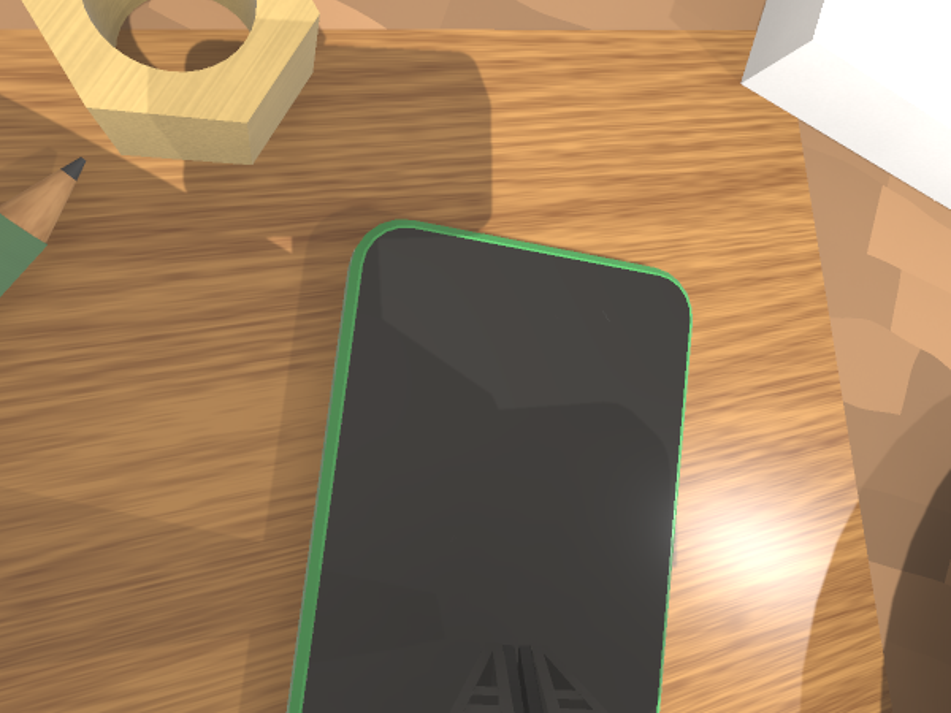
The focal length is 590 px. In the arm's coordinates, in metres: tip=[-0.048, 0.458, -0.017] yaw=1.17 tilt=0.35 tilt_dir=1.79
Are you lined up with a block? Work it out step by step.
Block: pixel (864, 57)
Where the gripper would land: (491, 634)
Error right in the image ≈ 0.077 m
Error up in the image ≈ 0.121 m
Image right, in the arm's axes = (cos(yaw), sin(yaw)) = (cos(1.17), sin(1.17)) = (0.390, 0.921)
Image up, in the arm's axes = (-sin(yaw), cos(yaw)) = (-0.921, 0.390)
Move = error right × image right + error up × image up = 0.077 × (0.390, 0.921) + 0.121 × (-0.921, 0.390) = (-0.081, 0.118) m
New position = tip + move = (-0.048, 0.458) + (-0.081, 0.118) = (-0.129, 0.576) m
Distance to move = √((-0.081)² + 0.118²) = 0.143 m
Lined up (within 0.02 m)? 0.143 ≥ 0.02, so no
